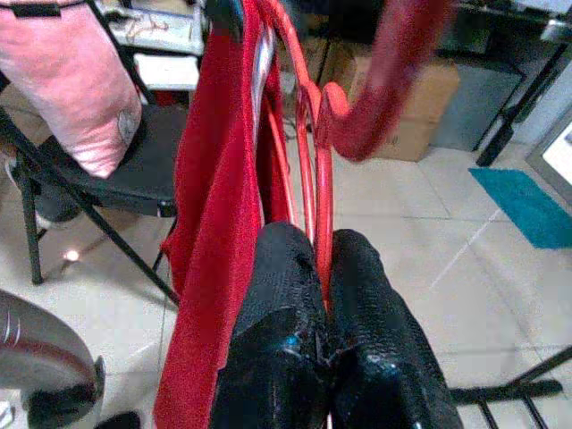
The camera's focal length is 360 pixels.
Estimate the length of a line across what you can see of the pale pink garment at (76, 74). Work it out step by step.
True size ≈ 20.8 cm
Edges: (36, 107), (112, 45)
Size in the image = √((112 - 36)² + (107 - 45)²) = 98 px
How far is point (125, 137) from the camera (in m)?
0.821
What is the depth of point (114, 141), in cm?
79.1
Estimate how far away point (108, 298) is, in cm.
97.7
